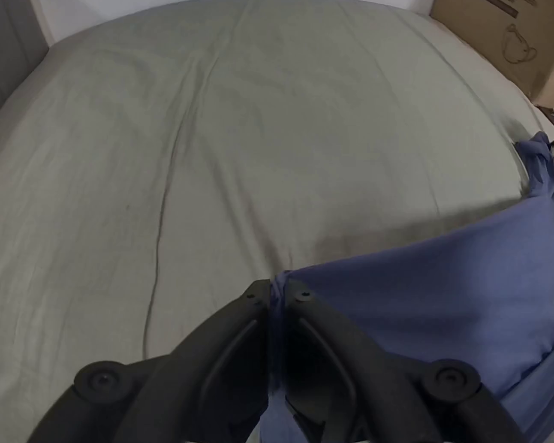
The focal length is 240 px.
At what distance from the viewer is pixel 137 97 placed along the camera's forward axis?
26.9 centimetres

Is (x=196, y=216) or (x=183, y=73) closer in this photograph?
(x=196, y=216)

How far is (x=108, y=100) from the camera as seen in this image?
26.7cm

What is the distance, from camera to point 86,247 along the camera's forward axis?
0.583 ft

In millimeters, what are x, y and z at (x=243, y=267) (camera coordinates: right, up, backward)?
(-25, -35, -183)

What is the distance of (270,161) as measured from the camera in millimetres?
227

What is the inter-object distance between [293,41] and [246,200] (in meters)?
0.34

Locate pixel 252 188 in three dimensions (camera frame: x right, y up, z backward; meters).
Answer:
(-0.021, 0.029, -0.213)

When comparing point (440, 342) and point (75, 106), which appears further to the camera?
point (75, 106)

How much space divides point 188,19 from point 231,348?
2.106ft

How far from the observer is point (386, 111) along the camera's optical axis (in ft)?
0.89

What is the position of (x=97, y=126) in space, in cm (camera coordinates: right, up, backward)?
(-23.5, 11.3, -24.3)

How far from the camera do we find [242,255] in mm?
187

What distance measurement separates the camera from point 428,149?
24.7 cm

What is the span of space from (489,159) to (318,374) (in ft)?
1.18

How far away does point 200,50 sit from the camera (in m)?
0.33

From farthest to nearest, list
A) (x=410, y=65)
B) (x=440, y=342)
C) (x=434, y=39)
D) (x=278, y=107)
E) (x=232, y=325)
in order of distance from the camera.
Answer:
(x=434, y=39), (x=410, y=65), (x=278, y=107), (x=440, y=342), (x=232, y=325)

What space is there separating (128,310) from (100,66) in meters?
0.45

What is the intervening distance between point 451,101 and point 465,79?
152 mm

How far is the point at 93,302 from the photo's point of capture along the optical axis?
0.521 feet

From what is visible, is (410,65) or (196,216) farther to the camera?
(410,65)

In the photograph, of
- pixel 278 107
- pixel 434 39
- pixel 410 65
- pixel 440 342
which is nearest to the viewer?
pixel 440 342

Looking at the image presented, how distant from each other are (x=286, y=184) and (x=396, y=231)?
108mm
